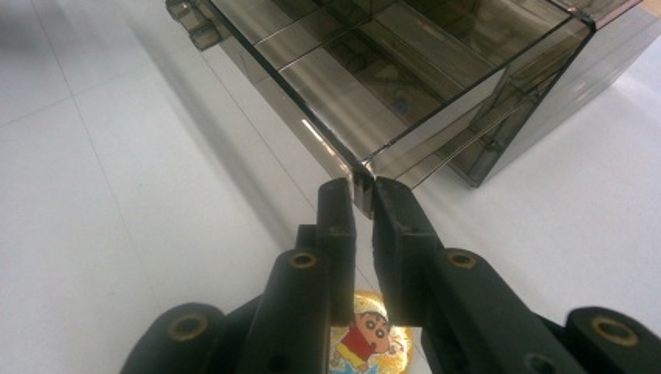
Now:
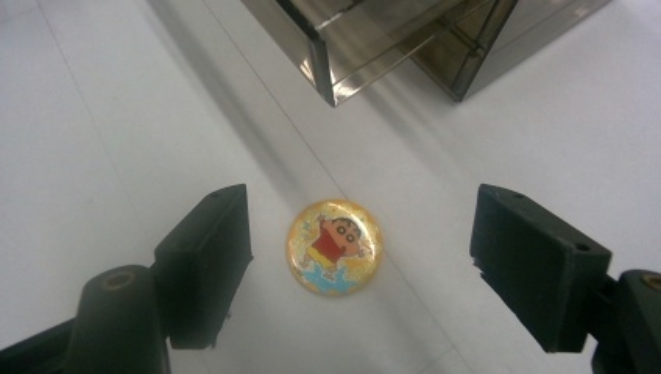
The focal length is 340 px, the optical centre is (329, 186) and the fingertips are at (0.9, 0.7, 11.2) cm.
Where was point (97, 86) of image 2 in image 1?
[123, 172]
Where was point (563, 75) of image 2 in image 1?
[572, 158]
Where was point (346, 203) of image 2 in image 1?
[374, 295]
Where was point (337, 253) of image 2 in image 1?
[367, 350]
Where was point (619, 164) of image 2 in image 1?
[639, 247]
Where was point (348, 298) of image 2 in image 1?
out of view
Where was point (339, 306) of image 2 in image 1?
out of view
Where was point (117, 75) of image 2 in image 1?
[143, 161]
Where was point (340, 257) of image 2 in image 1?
[371, 355]
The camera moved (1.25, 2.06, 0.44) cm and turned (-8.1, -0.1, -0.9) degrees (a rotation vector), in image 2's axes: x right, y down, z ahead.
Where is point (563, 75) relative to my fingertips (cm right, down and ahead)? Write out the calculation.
Same point in image 1: (572, 158)
Lens distortion: small
With the camera's turn undone = (572, 158) rotated by (8.1, 0.1, 0.9) degrees = (579, 113)
Parallax in y = 113 - 75 = 38 px
Pixels from centre = 113 - 186 = -73 px
Depth = (focal length * move down - pixels from centre * move ahead) / parallax = (340 * 2.06 - (-73) * 0.44) / 38 = (700.4 - (-32.12)) / 38 = 732.52 / 38 = 19.3 cm
Right of the camera: about 13.4 cm
Down from the camera: about -6.4 cm
From the fingertips = (right, down, depth) - fingertips = (13.4, -6.4, 19.3) - (0.9, 0.7, 11.2) = (12.5, -7.1, 8.1) cm
If I closed now, would that point be between the fingertips? no
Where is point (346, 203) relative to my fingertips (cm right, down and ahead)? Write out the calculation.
Same point in image 1: (374, 295)
Lens distortion: small
With the camera's turn undone = (374, 295) rotated by (8.1, 0.1, 0.9) degrees = (372, 245)
Parallax in y = 245 - 203 = 42 px
Pixels from centre = 245 - 186 = 59 px
Depth = (focal length * move down - pixels from centre * move ahead) / parallax = (340 * 2.06 - 59 * 0.44) / 42 = (700.4 - 25.96) / 42 = 674.44 / 42 = 16.1 cm
Right of the camera = (x - centre x) * depth / focal length = (346 - 329) * 16.1 / 340 = 0.8 cm
Down from the camera = (y - centre y) * depth / focal length = (203 - 186) * 16.1 / 340 = 0.8 cm
From the fingertips = (right, down, depth) - fingertips = (0.8, 0.8, 16.1) - (0.9, 0.7, 11.2) = (-0.1, 0.1, 4.9) cm
If I closed now, would that point be between the fingertips? no
